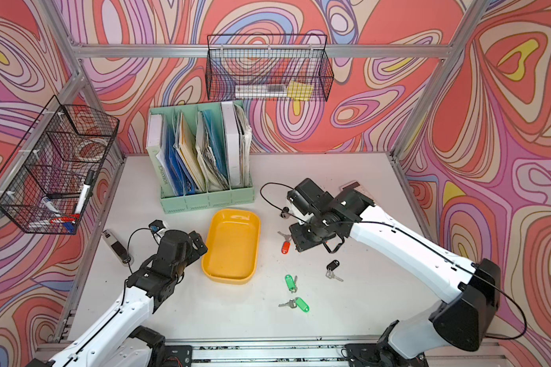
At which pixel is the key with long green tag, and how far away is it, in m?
(291, 283), 0.889 m
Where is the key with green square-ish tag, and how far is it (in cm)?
(298, 301), 84.7 cm
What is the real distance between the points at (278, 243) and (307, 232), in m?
0.331
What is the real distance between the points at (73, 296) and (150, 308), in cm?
51.5
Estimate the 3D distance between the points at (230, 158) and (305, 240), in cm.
42.9
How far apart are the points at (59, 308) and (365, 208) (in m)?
0.912
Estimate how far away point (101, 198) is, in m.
1.139
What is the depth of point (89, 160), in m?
0.839
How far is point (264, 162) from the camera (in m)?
1.248
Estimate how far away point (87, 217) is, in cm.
102.6
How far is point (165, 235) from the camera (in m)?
0.652
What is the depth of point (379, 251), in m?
0.513
